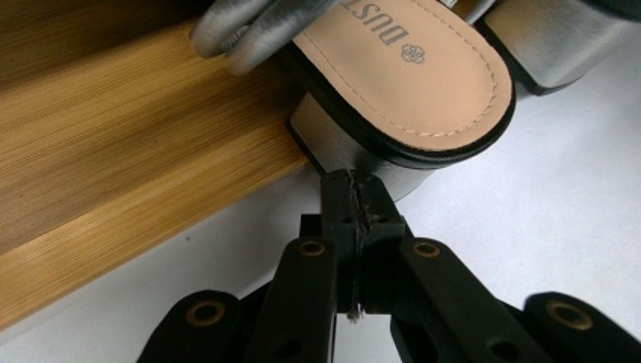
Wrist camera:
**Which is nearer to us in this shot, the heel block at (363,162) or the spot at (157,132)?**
the heel block at (363,162)

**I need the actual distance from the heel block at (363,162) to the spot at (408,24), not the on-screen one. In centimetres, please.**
4.4 centimeters

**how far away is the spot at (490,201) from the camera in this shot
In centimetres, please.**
15.3 centimeters

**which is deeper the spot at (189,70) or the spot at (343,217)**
the spot at (189,70)

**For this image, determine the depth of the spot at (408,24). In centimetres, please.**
9.8 centimeters

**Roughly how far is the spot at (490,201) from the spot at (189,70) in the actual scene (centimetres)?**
14.9 centimeters

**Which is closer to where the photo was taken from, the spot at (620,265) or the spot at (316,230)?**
the spot at (316,230)

